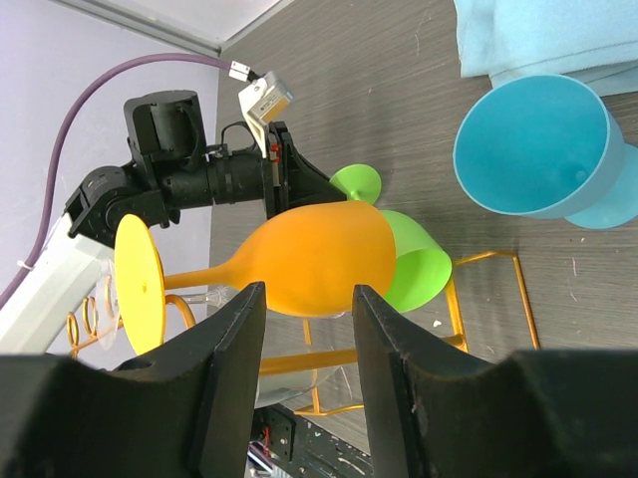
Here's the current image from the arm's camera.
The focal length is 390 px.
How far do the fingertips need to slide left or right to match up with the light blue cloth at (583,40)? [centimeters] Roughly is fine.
right by 21cm

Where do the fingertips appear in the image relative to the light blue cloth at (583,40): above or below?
below

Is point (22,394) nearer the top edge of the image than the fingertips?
no

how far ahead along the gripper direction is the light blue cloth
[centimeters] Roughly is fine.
23cm

